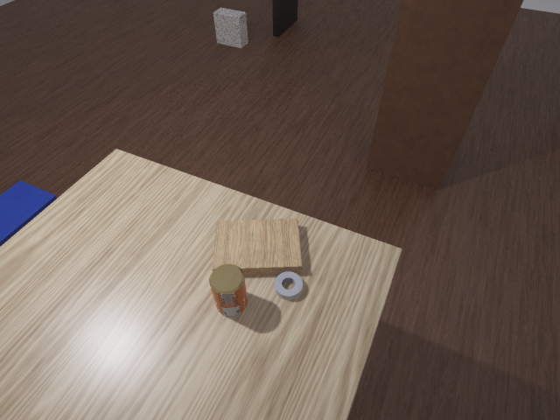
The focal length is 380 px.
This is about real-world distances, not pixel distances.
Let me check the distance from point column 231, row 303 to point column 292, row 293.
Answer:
14.8 centimeters.
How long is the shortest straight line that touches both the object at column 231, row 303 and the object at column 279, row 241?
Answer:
3.4 centimeters.
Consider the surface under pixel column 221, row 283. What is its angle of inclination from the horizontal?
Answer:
0°.
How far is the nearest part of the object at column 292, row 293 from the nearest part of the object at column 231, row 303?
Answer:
6.8 centimeters.
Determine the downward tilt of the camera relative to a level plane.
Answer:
49°.
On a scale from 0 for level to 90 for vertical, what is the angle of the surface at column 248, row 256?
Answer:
0°.
